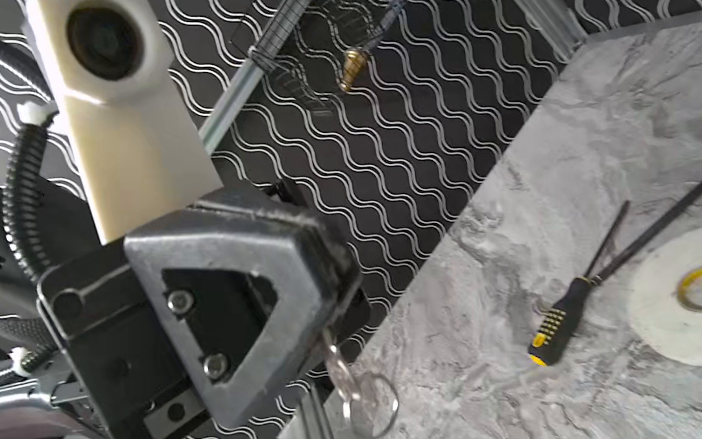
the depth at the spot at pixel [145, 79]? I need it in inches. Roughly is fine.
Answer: 6 inches
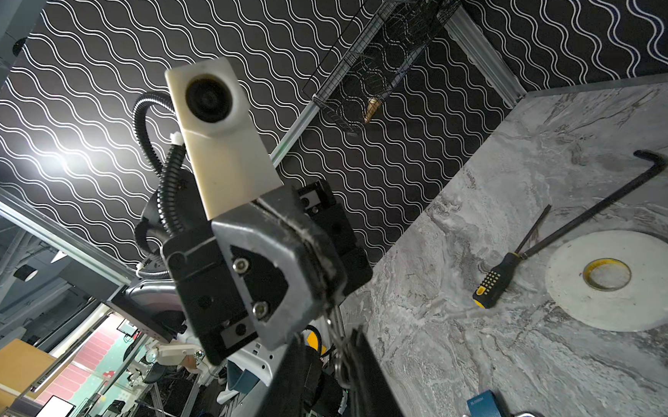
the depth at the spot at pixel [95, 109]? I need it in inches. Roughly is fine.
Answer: 22 inches
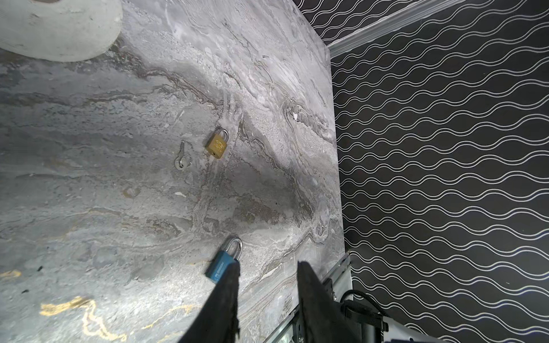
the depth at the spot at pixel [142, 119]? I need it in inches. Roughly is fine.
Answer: 8 inches
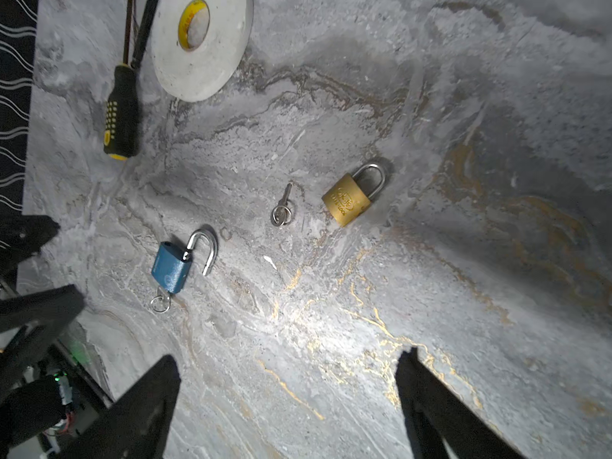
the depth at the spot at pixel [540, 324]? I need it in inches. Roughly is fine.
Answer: 6 inches
